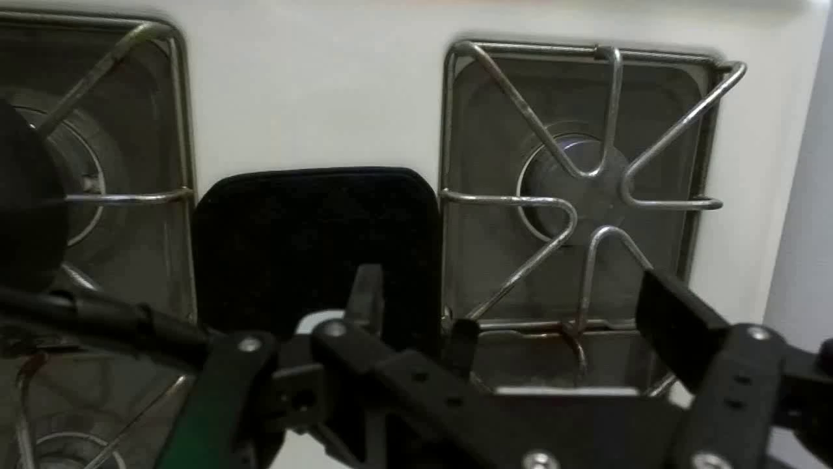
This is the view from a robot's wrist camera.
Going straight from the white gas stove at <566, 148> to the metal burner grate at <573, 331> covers 153 millimeters.
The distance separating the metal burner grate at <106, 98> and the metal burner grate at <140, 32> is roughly 48 millimeters.
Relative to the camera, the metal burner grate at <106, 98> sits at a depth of 305 millimeters.
